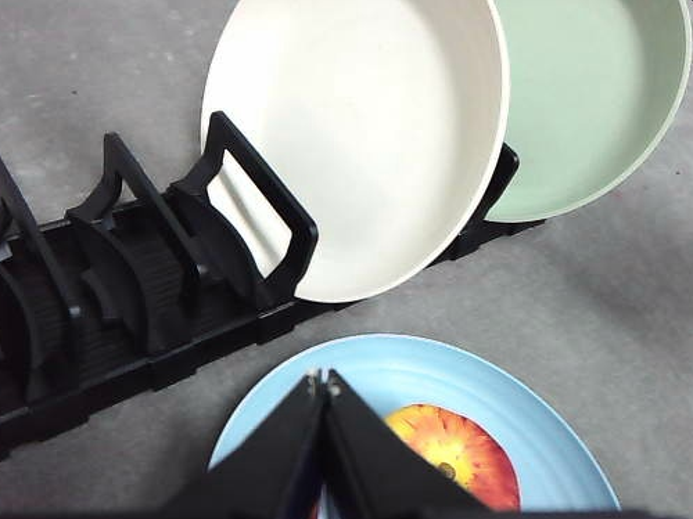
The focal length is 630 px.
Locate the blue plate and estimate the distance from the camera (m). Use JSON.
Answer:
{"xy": [423, 379], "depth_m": 0.353}

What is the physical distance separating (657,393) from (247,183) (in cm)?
28.4

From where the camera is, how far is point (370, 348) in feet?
1.157

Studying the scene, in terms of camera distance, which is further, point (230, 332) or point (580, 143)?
point (580, 143)

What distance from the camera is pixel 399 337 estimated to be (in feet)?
1.169

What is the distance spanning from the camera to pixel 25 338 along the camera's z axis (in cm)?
29.0

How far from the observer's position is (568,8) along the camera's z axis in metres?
0.438

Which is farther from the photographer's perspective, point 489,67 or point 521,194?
point 521,194

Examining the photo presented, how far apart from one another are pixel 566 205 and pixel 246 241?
0.203 meters

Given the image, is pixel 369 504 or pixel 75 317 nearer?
pixel 369 504

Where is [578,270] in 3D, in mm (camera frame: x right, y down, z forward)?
(165, 8, 456)

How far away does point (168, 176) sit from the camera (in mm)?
423

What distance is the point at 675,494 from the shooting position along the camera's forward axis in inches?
13.91

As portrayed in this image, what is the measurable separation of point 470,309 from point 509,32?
0.203 m

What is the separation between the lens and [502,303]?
41.7cm

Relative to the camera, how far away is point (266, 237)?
0.373 meters

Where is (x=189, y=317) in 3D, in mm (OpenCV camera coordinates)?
(-79, 29, 313)

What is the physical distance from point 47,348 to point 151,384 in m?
0.052

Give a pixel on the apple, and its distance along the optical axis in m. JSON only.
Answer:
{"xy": [458, 450], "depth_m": 0.277}
